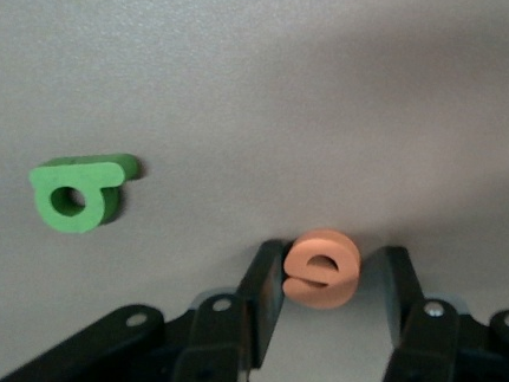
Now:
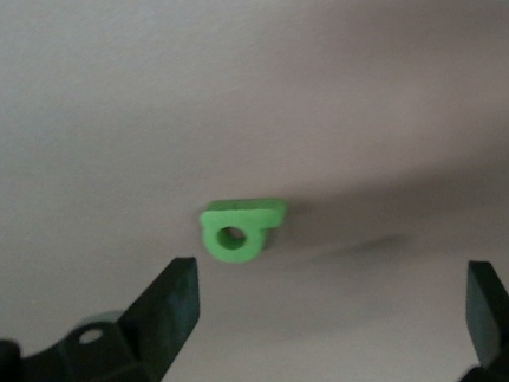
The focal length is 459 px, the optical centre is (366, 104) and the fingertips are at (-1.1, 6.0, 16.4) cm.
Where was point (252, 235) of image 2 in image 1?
[91, 197]
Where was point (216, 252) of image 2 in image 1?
[51, 219]
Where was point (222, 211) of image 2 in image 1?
[55, 166]
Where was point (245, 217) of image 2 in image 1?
[82, 173]
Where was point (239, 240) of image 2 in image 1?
[79, 205]
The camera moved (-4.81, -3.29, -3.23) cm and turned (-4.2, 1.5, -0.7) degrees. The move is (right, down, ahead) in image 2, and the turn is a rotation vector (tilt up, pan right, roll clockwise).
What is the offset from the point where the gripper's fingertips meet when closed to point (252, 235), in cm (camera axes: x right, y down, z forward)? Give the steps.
In image 1: (91, 197)
Lens distortion: small
Corrected for the turn = (91, 197) rotated by (4.2, -1.5, 0.7) degrees = (77, 160)
Parallax in x = 77 − 252 = -175 px
Pixels from centre = 77 − 366 = -289 px
Depth = (focal length × move right − pixels from centre × move ahead) / parallax = (459 × (-4.81) − (-289) × (-3.23)) / (-175) = (-2207.79 − 933.47) / (-175) = -3141.26 / (-175) = 18.0 cm
Right of the camera = (x − centre x) × depth / focal length = (252 − 366) × 18.0 / 459 = -4.5 cm
Down from the camera = (y − centre y) × depth / focal length = (235 − 104) × 18.0 / 459 = 5.1 cm
From the fingertips = (right, down, depth) − fingertips = (-4.5, 5.1, 18.0) − (-1.1, 6.0, 16.4) = (-3.4, -0.9, 1.6) cm
If I closed now, would that point be between the fingertips? no
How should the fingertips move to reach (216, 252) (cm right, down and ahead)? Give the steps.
In image 1: (51, 219)
Lens distortion: small
Corrected for the turn = (51, 219) rotated by (4.2, -1.5, 0.7) degrees = (37, 182)
Parallax in x = 37 − 216 = -179 px
Pixels from centre = 37 − 366 = -329 px
Depth = (focal length × move right − pixels from centre × move ahead) / parallax = (459 × (-4.81) − (-329) × (-3.23)) / (-179) = (-2207.79 − 1062.67) / (-179) = -3270.46 / (-179) = 18.3 cm
Right of the camera = (x − centre x) × depth / focal length = (216 − 366) × 18.3 / 459 = -6.0 cm
Down from the camera = (y − centre y) × depth / focal length = (252 − 104) × 18.3 / 459 = 5.9 cm
From the fingertips = (right, down, depth) − fingertips = (-6.0, 5.9, 18.3) − (-1.1, 6.0, 16.4) = (-4.9, -0.1, 1.9) cm
If I closed now, would that point be between the fingertips? no
